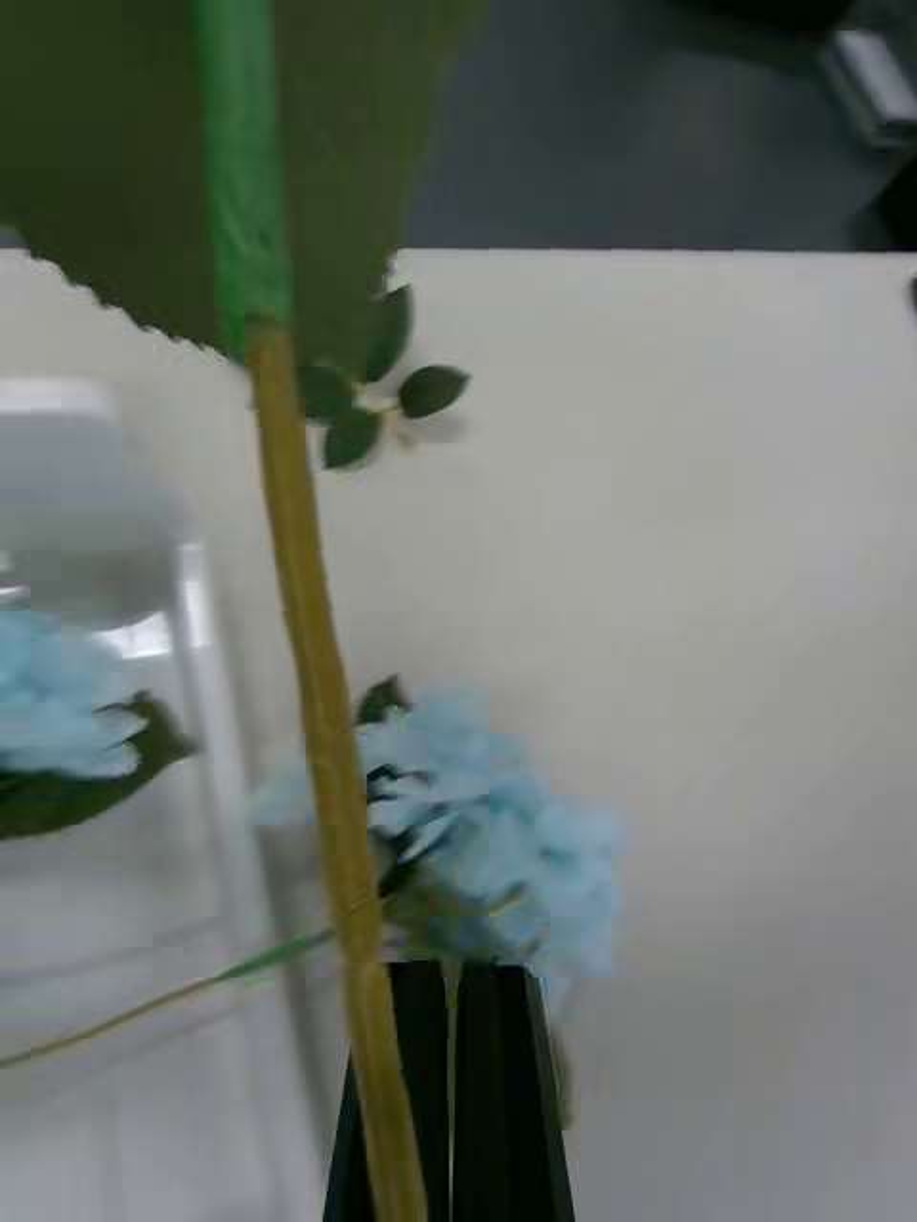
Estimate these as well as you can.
How long is the broad leaf at (434, 388) in actual size?
4.0cm
What gripper opening do I need for the broad leaf at (434, 388)?
2.5cm
depth of the broad leaf at (434, 388)
43.0cm
